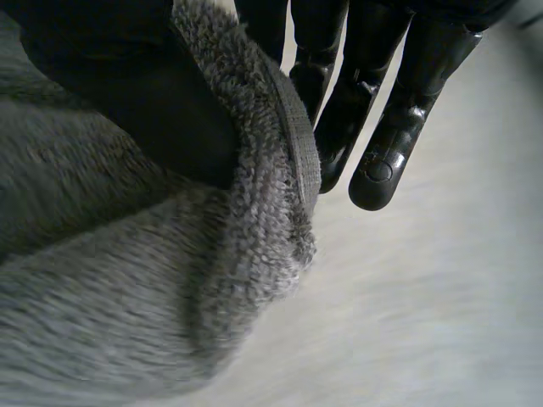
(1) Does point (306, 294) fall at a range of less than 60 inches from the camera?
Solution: yes
